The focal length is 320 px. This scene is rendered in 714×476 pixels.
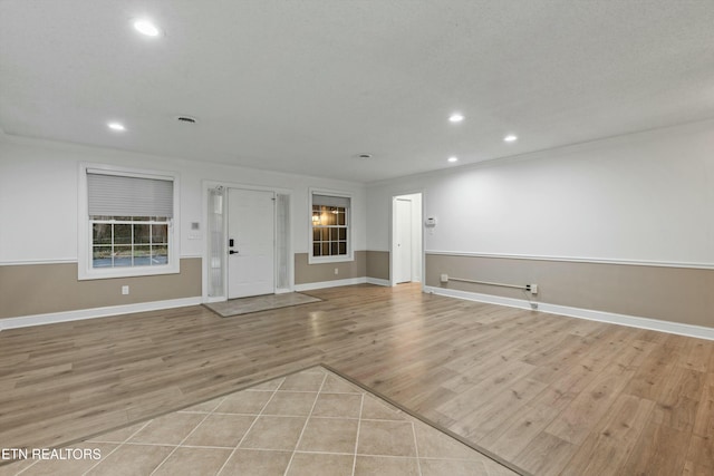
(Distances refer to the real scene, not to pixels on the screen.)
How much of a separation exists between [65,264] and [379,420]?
4903 millimetres

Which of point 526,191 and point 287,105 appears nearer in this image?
point 287,105

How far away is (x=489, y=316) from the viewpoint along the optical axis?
15.4ft

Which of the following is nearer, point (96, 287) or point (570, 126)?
point (570, 126)

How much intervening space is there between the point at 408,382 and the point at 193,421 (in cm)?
158

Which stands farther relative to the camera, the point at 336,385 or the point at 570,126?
the point at 570,126

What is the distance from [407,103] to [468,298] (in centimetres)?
401

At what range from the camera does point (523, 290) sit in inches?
204

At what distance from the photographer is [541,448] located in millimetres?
1827

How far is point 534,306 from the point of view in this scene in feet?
16.5

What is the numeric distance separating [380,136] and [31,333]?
16.3 feet

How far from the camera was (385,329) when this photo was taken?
4074mm

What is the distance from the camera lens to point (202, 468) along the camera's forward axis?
5.49 feet

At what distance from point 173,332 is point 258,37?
3.52 metres

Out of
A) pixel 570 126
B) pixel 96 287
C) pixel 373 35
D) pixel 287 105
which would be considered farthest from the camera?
pixel 96 287

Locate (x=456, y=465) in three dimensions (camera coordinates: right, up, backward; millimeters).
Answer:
(531, -1210, -1695)

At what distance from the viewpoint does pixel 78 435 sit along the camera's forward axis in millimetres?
1952

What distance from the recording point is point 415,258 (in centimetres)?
823

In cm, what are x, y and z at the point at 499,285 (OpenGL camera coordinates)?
(244, -82, -546)

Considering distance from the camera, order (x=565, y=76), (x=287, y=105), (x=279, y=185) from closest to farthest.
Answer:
(x=565, y=76) < (x=287, y=105) < (x=279, y=185)

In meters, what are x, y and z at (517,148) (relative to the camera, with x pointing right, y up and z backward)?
(2.40, 1.34, -4.77)

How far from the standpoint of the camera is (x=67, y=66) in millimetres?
2393

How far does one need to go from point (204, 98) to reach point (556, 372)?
159 inches
